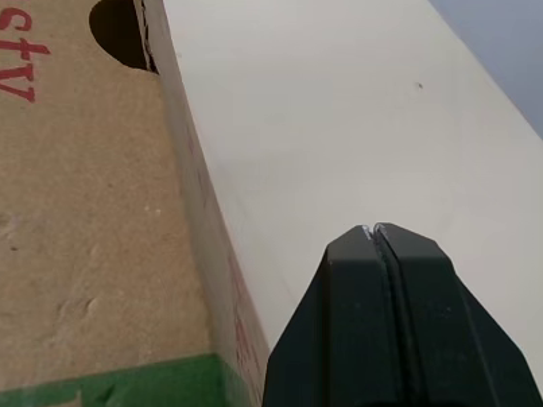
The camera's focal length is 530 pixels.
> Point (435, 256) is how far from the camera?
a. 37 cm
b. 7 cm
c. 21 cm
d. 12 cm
b.
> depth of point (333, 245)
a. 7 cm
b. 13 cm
a.
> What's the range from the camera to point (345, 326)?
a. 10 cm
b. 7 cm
b.
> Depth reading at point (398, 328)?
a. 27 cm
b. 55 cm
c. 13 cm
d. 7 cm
d.
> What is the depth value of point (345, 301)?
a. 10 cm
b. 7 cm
b.
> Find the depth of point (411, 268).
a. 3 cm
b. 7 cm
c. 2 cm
b.
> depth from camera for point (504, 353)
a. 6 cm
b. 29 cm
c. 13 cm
a.
